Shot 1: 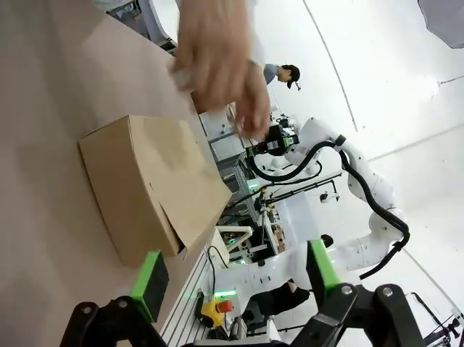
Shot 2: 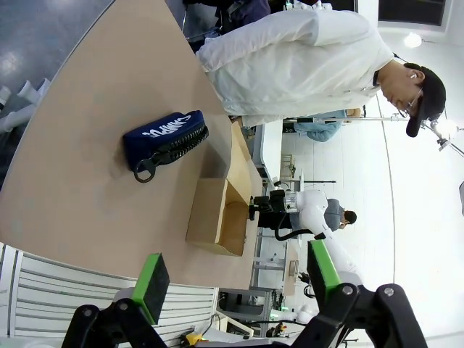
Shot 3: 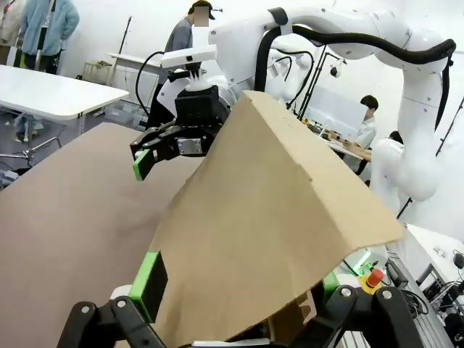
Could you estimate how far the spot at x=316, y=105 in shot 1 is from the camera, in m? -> 3.871m
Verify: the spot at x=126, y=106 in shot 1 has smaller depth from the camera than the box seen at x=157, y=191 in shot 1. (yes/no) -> no
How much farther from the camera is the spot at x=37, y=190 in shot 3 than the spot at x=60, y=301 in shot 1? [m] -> 0.171m
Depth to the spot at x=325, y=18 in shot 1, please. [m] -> 3.517m
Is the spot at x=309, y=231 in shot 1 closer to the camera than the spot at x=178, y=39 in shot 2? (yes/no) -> no
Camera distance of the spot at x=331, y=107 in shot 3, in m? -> 2.275m
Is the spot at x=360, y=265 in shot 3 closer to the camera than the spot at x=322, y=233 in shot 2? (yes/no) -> yes
